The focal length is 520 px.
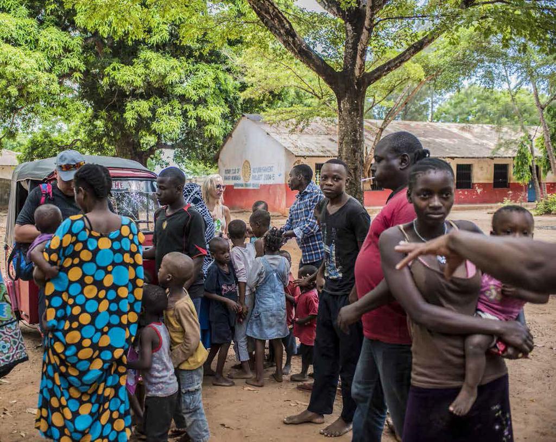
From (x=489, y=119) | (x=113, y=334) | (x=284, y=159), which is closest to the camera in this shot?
(x=113, y=334)

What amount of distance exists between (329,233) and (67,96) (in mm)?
16976

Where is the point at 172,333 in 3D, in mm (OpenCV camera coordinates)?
(-688, 736, 3410)

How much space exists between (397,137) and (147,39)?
15461 mm

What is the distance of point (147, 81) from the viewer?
17422mm

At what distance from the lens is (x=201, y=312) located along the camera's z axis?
4785mm

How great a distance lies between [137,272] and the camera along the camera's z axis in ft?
9.84

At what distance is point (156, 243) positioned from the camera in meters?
4.20

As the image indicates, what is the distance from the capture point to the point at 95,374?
9.27 feet

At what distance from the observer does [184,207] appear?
163 inches

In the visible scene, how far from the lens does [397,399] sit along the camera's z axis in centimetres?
248

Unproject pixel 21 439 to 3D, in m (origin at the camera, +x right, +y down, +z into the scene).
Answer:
(-1.81, 1.54, 3.67)

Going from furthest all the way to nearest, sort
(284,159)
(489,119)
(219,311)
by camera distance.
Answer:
(489,119)
(284,159)
(219,311)

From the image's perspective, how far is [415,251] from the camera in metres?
1.50

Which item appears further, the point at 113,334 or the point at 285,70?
the point at 285,70

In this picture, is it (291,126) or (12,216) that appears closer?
(12,216)

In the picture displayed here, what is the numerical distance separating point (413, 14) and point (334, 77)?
1927mm

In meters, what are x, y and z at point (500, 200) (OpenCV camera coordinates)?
(12.06, -1.09, 28.23)

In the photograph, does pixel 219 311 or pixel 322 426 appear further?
pixel 219 311

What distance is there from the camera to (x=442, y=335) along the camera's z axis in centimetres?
200

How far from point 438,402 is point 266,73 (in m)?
15.5

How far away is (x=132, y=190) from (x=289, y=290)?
2465 millimetres

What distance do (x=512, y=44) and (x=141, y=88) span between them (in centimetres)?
1353
